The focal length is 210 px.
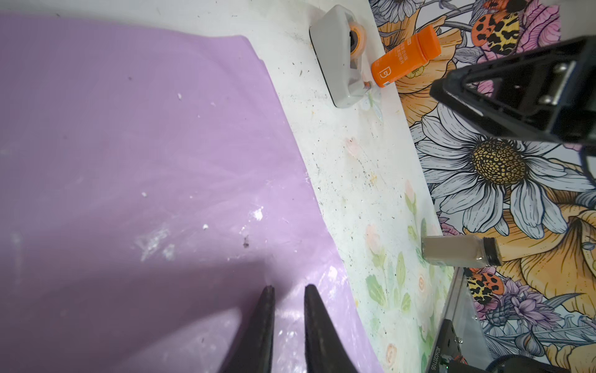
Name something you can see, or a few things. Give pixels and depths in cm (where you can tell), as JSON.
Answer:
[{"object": "orange bottle", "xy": [404, 56], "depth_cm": 38.2}, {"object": "paper", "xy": [129, 162]}]

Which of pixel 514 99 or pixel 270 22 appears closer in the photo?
pixel 514 99

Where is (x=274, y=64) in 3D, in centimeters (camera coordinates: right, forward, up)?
(-1.9, 24.2, 12.3)

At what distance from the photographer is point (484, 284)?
1.787 ft

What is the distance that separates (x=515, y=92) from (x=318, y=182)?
0.203 m

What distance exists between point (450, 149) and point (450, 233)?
0.214 m

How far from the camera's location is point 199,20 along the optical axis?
0.614 feet

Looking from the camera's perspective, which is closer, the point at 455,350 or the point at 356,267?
the point at 356,267

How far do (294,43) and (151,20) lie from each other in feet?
0.563

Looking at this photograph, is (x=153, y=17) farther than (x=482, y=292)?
No

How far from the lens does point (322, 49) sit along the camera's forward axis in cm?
29.6

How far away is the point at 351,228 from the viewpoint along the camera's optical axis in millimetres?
275

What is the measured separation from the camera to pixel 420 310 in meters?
0.356

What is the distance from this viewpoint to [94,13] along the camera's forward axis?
0.437 feet

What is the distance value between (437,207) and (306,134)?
0.520 m

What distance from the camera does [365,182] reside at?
12.69 inches

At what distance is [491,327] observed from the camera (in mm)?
552

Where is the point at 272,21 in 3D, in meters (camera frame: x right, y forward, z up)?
(-0.022, 0.256, 0.181)
